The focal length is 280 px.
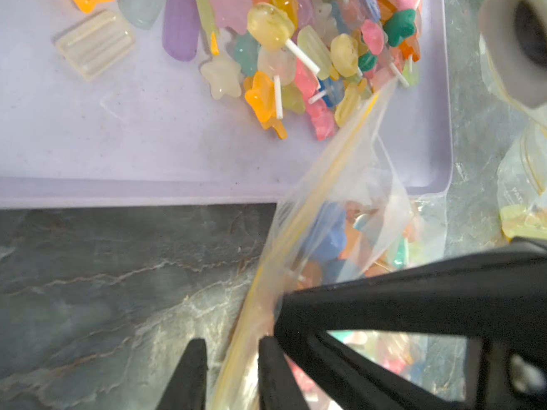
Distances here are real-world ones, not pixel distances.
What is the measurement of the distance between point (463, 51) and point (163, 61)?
0.380 meters

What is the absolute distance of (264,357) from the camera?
85mm

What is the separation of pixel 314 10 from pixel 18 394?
201 mm

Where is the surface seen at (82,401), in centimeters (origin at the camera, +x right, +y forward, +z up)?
(-6.8, 9.2, -6.6)

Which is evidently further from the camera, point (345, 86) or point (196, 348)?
point (345, 86)

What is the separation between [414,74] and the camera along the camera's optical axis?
257 mm

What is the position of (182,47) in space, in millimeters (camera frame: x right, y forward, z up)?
(-40, 115, 64)

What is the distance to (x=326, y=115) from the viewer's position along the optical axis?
17.5 cm

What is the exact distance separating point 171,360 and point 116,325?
0.095 feet

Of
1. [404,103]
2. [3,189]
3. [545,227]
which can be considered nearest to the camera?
[3,189]

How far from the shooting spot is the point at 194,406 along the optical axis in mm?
68

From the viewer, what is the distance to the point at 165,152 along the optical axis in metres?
0.111

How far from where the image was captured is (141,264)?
10.6 centimetres

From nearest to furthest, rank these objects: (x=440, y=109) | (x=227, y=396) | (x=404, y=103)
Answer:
(x=227, y=396), (x=404, y=103), (x=440, y=109)

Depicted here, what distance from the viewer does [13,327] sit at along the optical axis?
7.8cm

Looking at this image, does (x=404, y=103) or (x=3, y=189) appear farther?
(x=404, y=103)

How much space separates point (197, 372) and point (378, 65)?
216mm

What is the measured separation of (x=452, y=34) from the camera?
0.340m

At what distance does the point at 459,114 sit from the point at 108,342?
0.387 meters

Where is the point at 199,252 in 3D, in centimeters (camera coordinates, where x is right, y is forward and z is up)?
(-3.4, 12.4, -2.0)

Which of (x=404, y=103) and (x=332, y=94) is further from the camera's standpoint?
(x=404, y=103)

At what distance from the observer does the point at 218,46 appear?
122mm
